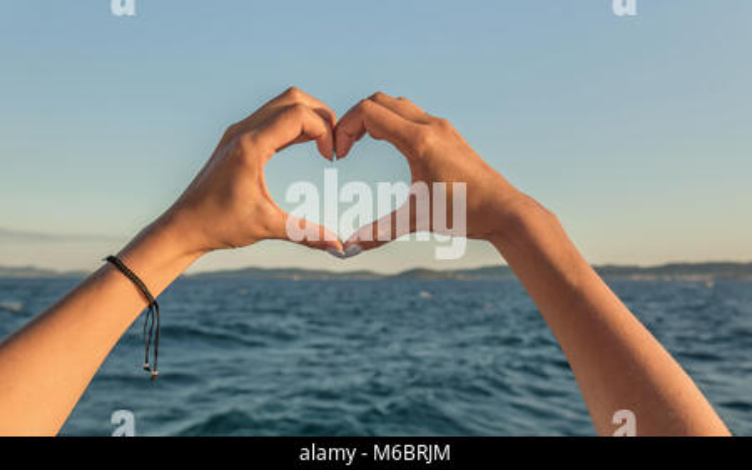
Estimate how far from the lens the black braided bracelet is. Use mm.
I'd estimate 554 mm.
Roughly how long would you say the black braided bracelet is (mm)?
Probably 110 mm.
